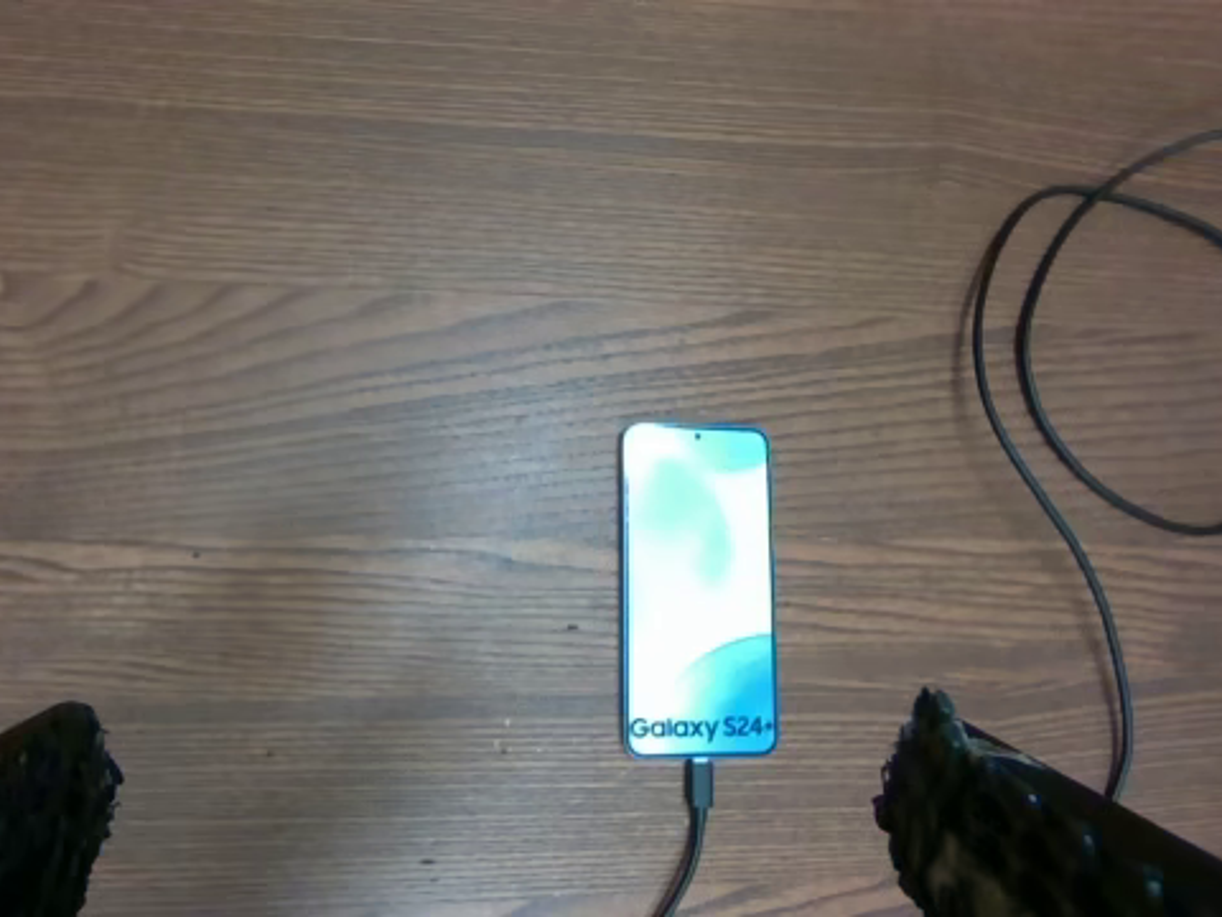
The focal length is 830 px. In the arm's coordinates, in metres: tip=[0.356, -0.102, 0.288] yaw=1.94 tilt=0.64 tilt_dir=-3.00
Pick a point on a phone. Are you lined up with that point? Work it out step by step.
Phone: pixel (696, 469)
Spot straight below the gripper: (401, 637)
Error right in the image ≈ 0.141 m
Error up in the image ≈ 0.082 m
Image right, in the arm's axes = (cos(yaw), sin(yaw)) = (cos(1.94), sin(1.94)) = (-0.361, 0.933)
Image up, in the arm's axes = (-sin(yaw), cos(yaw)) = (-0.933, -0.361)
Move = error right × image right + error up × image up = 0.141 × (-0.361, 0.933) + 0.082 × (-0.933, -0.361) = (-0.127, 0.102) m
Goal = tip + move = (0.356, -0.102) + (-0.127, 0.102) = (0.229, 0.000) m
Distance to move = √((-0.127)² + 0.102²) = 0.163 m
Lined up (within 0.02 m)? 0.163 ≥ 0.02, so no
